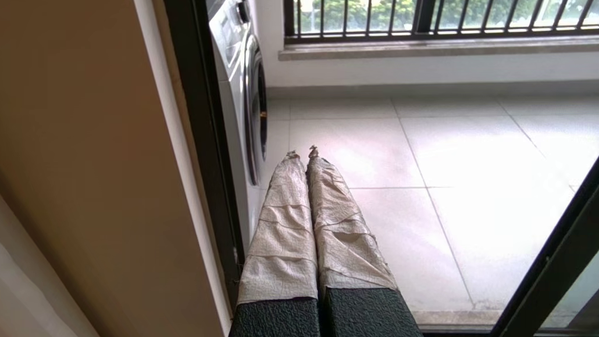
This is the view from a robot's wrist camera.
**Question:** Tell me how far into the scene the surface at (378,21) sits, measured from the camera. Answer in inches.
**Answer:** 98.4 inches

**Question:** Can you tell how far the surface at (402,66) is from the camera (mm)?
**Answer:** 2465 millimetres

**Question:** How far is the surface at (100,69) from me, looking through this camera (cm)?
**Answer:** 46.8 centimetres

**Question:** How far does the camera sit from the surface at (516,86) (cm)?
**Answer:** 257.2 centimetres

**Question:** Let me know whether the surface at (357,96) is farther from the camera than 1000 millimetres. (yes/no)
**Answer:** yes

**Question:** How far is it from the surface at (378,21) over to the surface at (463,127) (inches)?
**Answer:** 34.1 inches

